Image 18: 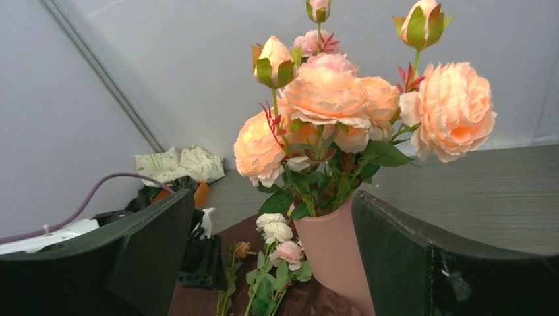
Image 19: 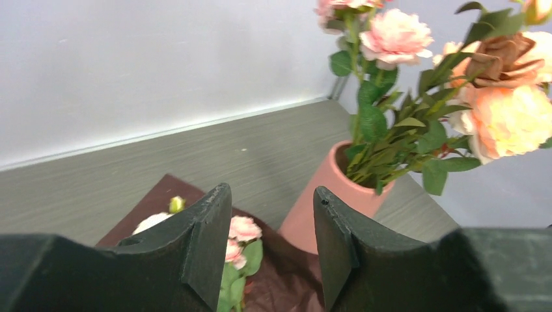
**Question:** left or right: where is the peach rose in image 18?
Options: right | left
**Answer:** right

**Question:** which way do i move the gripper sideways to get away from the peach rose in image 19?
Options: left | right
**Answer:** left

